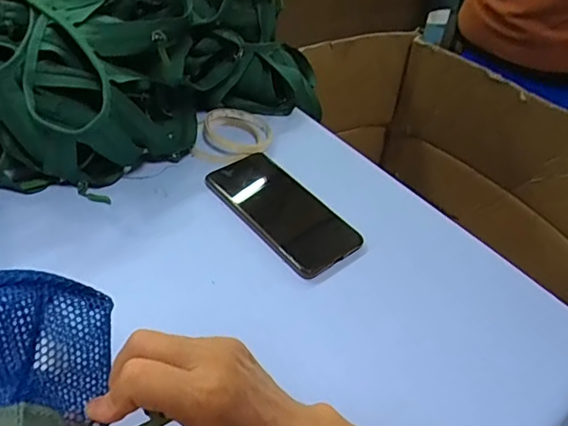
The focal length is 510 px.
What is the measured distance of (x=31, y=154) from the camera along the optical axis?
0.49 m

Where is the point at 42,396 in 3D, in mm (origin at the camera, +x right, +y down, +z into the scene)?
(-123, 93, 260)

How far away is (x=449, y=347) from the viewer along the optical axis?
63.2 centimetres

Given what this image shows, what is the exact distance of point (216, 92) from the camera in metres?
0.63

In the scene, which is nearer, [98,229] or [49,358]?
[49,358]

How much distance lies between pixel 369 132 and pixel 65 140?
84.4 centimetres

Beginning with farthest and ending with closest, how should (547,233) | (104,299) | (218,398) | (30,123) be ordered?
(547,233), (30,123), (104,299), (218,398)

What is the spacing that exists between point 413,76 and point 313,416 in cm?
94.0

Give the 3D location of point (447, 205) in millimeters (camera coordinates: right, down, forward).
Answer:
(365, -17, 1146)

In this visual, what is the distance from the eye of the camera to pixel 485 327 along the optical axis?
57.5 cm

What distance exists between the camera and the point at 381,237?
638mm

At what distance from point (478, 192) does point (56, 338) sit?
35.27 inches

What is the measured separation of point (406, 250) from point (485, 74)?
0.47 m

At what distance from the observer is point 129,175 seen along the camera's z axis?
556 millimetres

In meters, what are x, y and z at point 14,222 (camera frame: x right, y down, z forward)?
(-0.257, 0.009, 0.489)

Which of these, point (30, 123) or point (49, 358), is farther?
point (30, 123)

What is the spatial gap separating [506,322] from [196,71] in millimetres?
458

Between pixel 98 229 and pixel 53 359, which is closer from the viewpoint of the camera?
pixel 53 359

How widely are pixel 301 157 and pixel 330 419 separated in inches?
16.79

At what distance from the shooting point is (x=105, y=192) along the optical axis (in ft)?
1.74

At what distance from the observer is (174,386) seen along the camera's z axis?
0.25m

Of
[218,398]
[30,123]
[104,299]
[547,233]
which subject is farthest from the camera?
[547,233]

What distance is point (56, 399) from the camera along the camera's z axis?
26.7 cm
